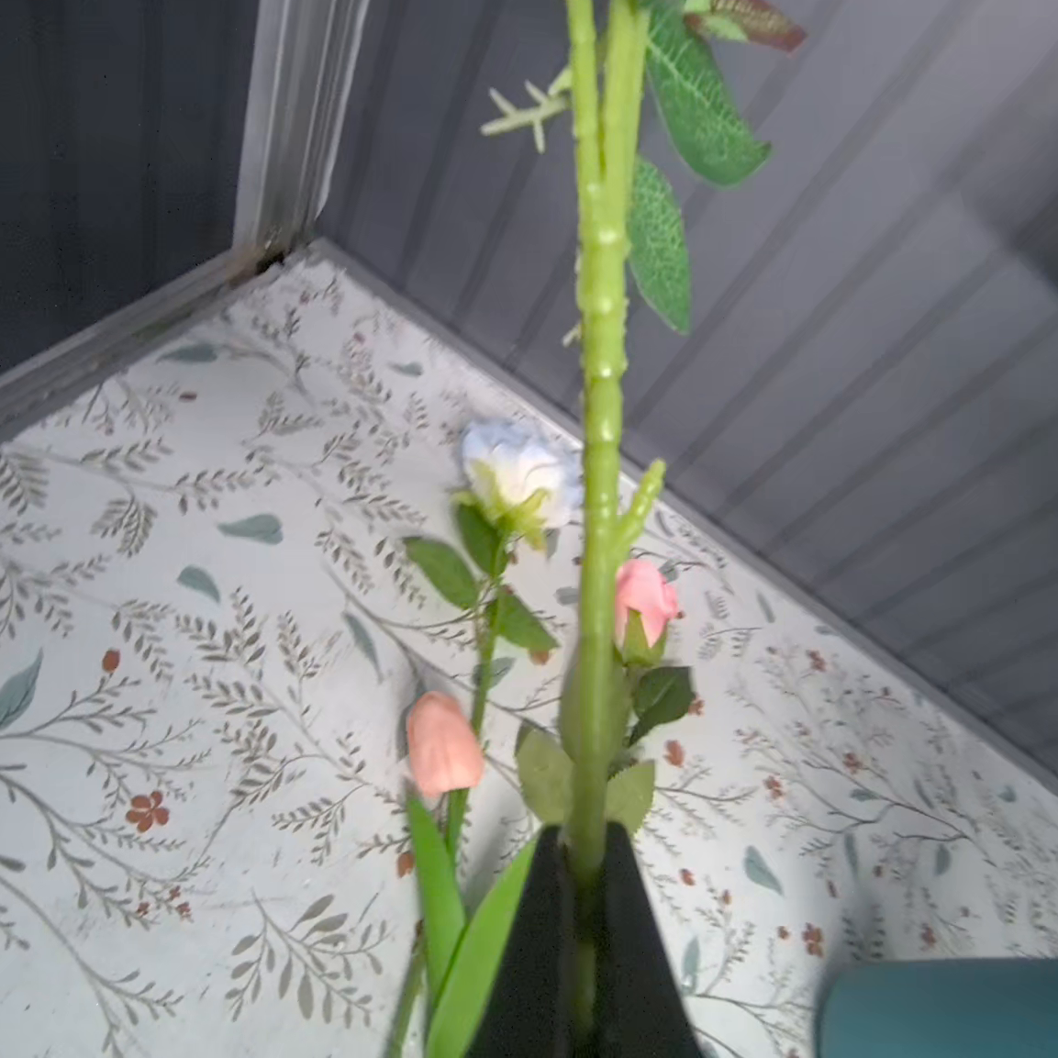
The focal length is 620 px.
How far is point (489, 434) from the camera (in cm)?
39.5
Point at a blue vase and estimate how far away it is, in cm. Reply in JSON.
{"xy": [960, 1006], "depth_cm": 28.2}
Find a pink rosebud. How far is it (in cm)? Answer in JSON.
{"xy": [446, 762], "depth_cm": 28.8}
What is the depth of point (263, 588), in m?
0.317
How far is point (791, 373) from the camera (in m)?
0.466
